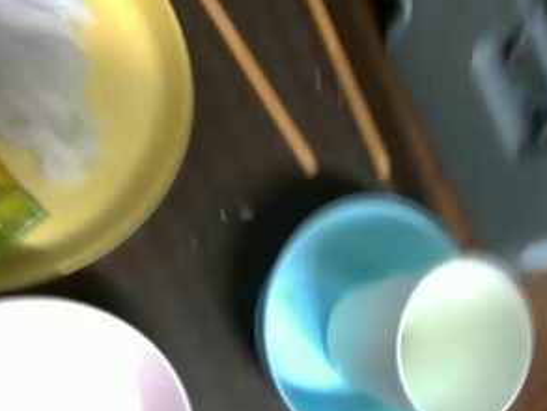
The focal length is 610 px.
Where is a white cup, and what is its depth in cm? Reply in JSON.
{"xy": [430, 329], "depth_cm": 31.5}
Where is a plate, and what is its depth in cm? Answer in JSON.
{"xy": [27, 380], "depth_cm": 25.3}
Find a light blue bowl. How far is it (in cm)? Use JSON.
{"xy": [372, 238], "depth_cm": 32.3}
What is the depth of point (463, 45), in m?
0.316
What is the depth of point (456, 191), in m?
0.372
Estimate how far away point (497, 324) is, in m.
0.297
